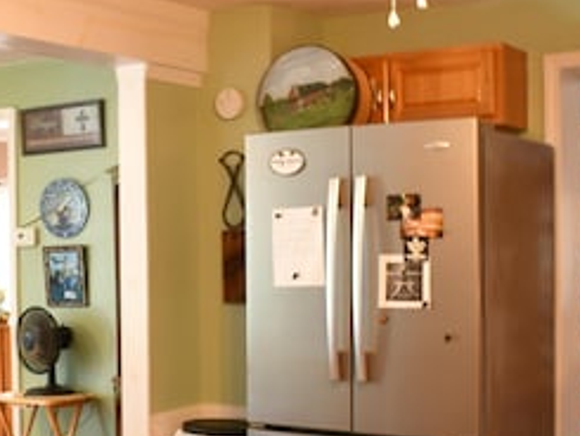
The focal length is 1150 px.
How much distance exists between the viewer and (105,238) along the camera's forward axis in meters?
5.94

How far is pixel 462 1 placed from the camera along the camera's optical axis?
16.2 ft

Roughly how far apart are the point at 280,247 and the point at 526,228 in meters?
0.93

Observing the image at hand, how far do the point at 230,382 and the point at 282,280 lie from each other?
0.88 meters

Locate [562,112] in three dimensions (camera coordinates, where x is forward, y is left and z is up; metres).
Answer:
(4.84, -1.09, 0.42)

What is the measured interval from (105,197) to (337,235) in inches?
82.2

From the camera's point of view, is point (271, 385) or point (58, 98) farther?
point (58, 98)

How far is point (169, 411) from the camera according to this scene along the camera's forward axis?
485 centimetres

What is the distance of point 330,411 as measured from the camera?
4214 mm

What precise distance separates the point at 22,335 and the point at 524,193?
2.80 metres

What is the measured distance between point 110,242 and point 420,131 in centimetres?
230

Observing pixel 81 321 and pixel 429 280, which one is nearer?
pixel 429 280

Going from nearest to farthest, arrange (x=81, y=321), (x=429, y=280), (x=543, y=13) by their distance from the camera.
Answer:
(x=429, y=280)
(x=543, y=13)
(x=81, y=321)

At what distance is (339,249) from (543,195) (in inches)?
36.9

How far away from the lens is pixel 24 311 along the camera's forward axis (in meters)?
6.13

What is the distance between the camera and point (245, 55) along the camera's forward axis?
4971 mm

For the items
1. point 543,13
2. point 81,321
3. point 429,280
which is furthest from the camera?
point 81,321

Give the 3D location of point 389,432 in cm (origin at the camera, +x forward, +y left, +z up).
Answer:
(412, -35, -76)

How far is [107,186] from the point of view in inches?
234

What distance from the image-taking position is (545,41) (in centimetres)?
484

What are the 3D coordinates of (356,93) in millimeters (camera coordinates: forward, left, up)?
(4632, -254, 487)

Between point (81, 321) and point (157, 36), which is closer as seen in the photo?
point (157, 36)

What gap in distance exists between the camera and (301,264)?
432cm
